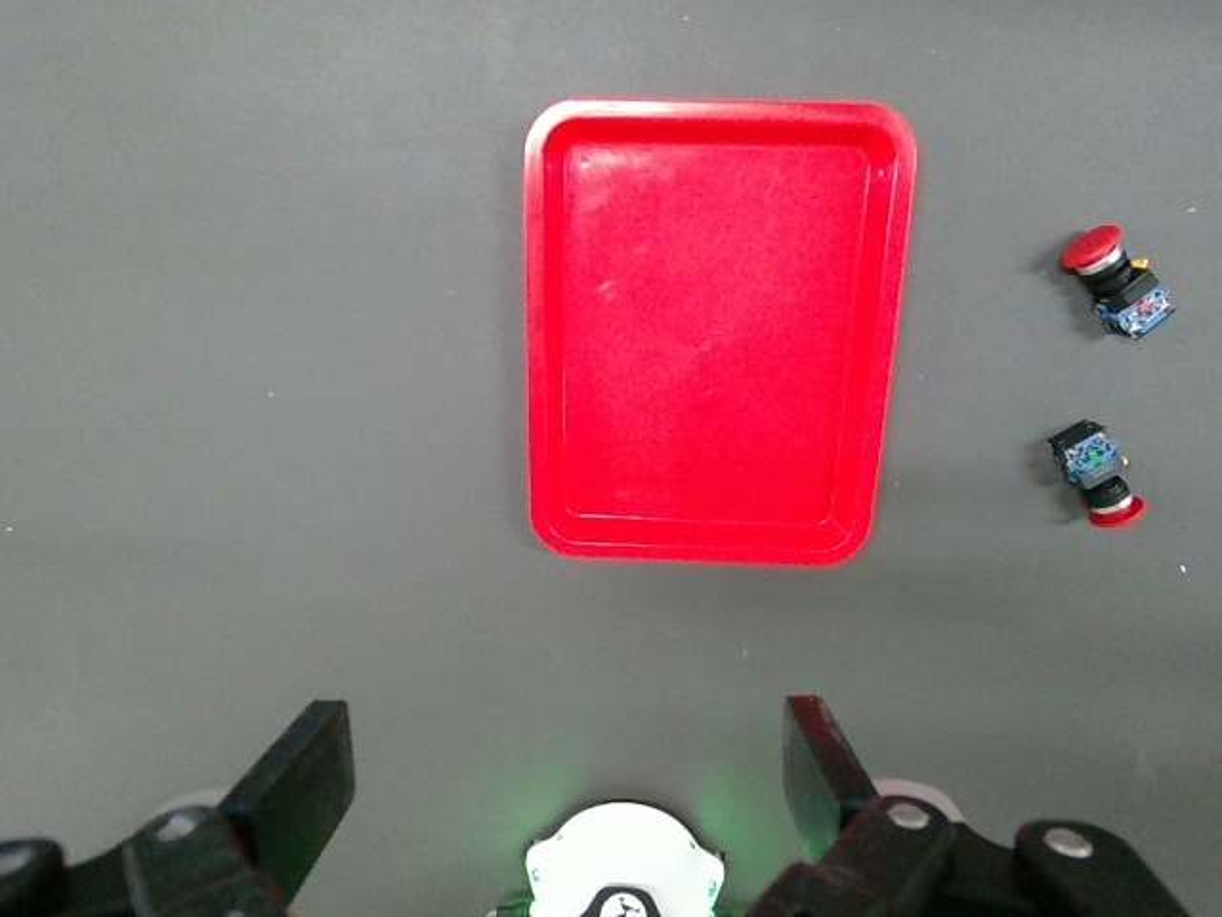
(1) Can you tell whether the red tray at 715,325 is broader than 40cm?
Solution: No
(2) How far is the red tray at 715,325 to the red buttons at 1096,472 in cm?
Solution: 30.2cm
